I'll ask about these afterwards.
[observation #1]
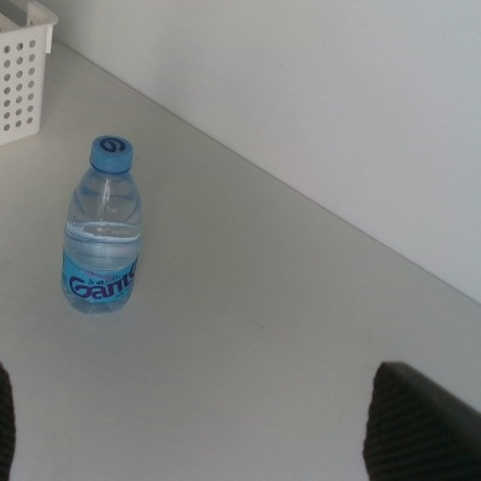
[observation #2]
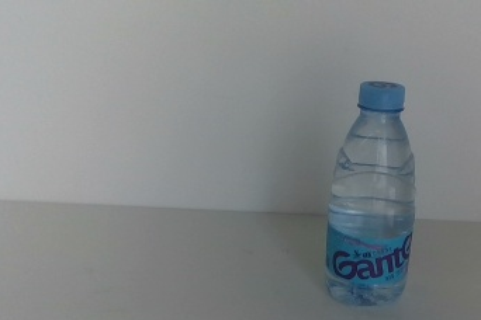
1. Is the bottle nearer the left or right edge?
Right
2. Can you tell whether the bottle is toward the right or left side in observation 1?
Left
